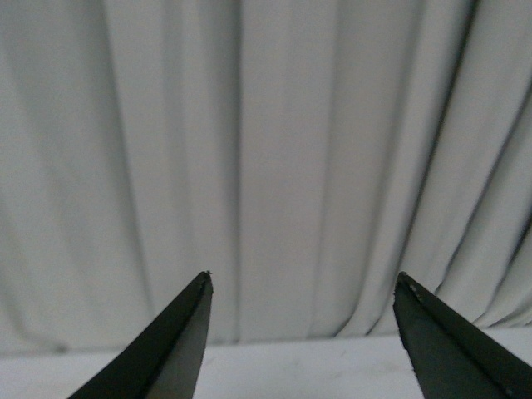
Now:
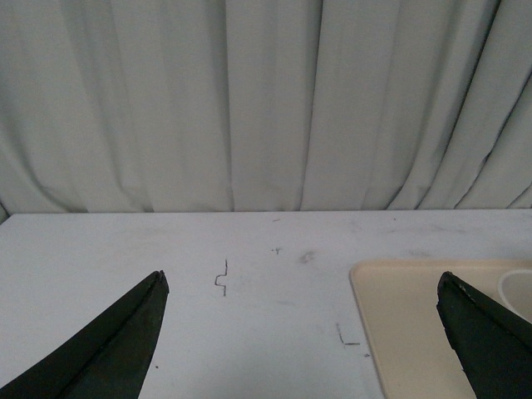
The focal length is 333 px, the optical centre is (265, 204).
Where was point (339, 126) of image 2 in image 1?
[271, 271]
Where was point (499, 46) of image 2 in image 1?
[439, 193]
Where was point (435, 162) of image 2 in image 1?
[384, 296]
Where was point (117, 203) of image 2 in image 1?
[18, 347]
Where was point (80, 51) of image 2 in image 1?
out of view
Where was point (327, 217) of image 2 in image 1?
[268, 353]
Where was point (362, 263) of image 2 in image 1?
out of view
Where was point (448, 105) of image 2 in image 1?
[391, 246]
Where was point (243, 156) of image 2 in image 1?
[164, 300]
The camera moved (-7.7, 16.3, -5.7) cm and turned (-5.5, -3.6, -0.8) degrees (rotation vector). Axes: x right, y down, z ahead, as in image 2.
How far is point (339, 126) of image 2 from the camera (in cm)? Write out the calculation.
Same point in image 1: (271, 271)
Lens distortion: small
Corrected for the turn = (271, 271) rotated by (5.5, 3.6, 0.8) degrees = (291, 239)
Disparity in y = 239 - 126 = 113 px
Pixels from centre = 239 - 204 = 35 px
Depth = (focal length * move down - pixels from centre * move ahead) / disparity = (333 * 16.3 - 35 * (-5.7)) / 113 = (5427.9 - (-199.5)) / 113 = 5627.4 / 113 = 49.8 cm
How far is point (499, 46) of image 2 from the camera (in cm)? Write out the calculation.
Same point in image 1: (439, 193)
Lens distortion: small
Corrected for the turn = (439, 193) rotated by (5.5, 3.6, 0.8) degrees = (468, 163)
Disparity in y = 163 - 46 = 117 px
Pixels from centre = 163 - 204 = -41 px
Depth = (focal length * move down - pixels from centre * move ahead) / disparity = (333 * 16.3 - (-41) * (-5.7)) / 117 = (5427.9 - 233.7) / 117 = 5194.2 / 117 = 44.4 cm
